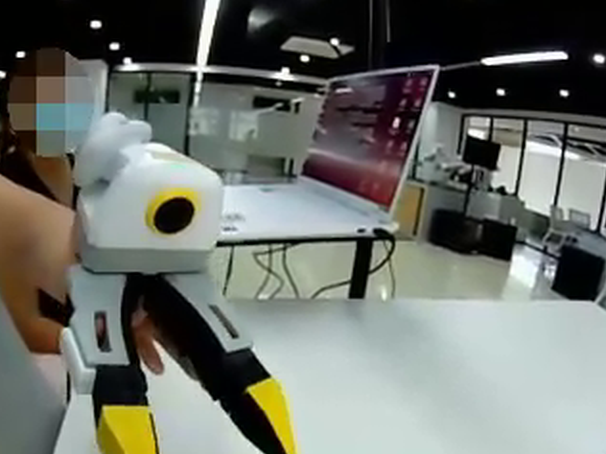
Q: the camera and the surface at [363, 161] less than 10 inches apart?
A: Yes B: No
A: B
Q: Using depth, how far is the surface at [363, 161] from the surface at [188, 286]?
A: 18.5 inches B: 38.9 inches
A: A
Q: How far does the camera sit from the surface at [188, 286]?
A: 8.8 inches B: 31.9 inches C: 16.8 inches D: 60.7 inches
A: A
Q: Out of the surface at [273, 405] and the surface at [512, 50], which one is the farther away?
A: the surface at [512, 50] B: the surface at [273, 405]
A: A
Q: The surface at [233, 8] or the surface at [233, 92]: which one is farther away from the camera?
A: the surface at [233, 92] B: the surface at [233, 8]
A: A
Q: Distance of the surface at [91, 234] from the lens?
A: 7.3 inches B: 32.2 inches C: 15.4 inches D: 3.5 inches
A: A
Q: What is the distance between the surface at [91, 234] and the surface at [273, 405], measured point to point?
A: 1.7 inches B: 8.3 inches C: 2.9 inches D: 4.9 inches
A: D
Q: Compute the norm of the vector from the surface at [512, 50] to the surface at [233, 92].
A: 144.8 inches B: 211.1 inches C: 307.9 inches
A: A
